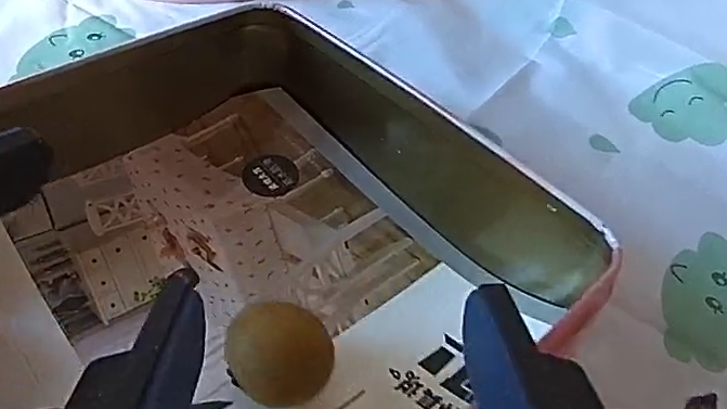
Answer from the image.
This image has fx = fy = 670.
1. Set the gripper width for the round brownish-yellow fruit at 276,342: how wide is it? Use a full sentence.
The span of the round brownish-yellow fruit at 276,342 from edge to edge is 2.6 centimetres.
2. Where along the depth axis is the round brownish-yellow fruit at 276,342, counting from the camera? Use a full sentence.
By my estimate, the round brownish-yellow fruit at 276,342 is 14.9 centimetres from the camera.
